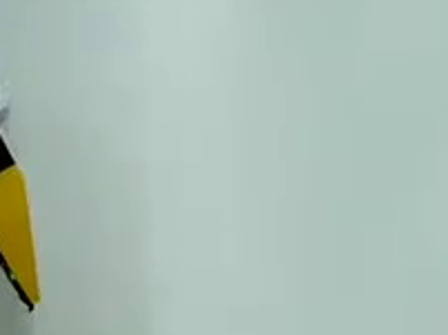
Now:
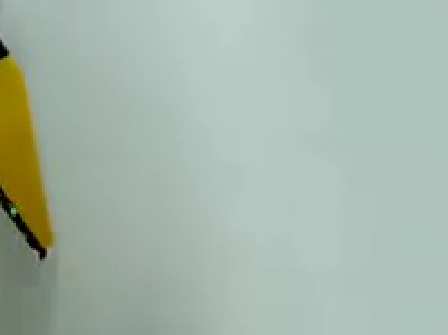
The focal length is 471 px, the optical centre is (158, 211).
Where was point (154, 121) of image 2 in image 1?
[129, 195]
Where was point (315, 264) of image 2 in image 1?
[251, 318]
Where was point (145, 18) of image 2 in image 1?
[127, 101]
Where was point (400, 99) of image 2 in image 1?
[337, 180]
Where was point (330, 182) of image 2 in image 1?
[269, 251]
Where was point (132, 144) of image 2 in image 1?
[110, 213]
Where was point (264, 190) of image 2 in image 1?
[213, 257]
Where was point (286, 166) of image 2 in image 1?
[233, 237]
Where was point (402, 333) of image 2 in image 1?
out of view
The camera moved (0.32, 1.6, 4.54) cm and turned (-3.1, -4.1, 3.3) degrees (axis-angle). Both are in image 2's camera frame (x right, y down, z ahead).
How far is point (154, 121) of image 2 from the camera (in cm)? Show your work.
In image 1: (129, 195)
Lens distortion: small
With the camera's turn undone = (129, 195) rotated by (3.1, 4.1, -3.3) degrees = (161, 170)
Shift in y = 170 - 121 = 49 px
Pixels from centre = 170 - 211 = -41 px
Depth = (focal length * move down - pixels from centre * move ahead) / shift = (471 * 1.6 - (-41) * 4.54) / 49 = (753.6 - (-186.14)) / 49 = 939.74 / 49 = 19.2 cm
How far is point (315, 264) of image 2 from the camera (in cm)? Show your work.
In image 1: (251, 318)
Lens distortion: too large to triangulate
Estimated depth ≈ 16.8 cm
